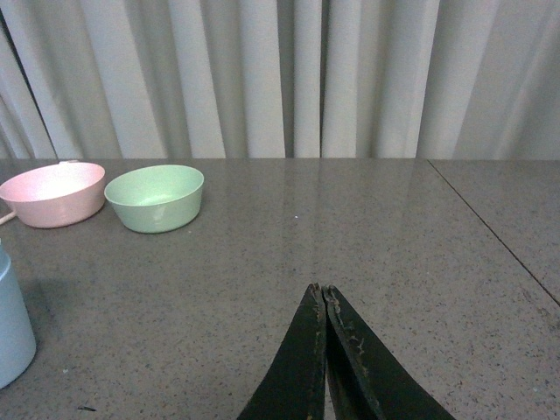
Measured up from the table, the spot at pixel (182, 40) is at 7.7 in.
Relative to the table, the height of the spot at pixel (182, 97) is 4.2 in.
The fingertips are 6.2 in off the table.
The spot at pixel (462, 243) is 0.0 in above the table.
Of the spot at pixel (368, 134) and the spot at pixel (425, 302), the spot at pixel (425, 302) is lower.
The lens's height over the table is 9.0 in.
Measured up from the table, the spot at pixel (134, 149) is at 0.7 in.
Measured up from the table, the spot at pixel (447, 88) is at 4.8 in.
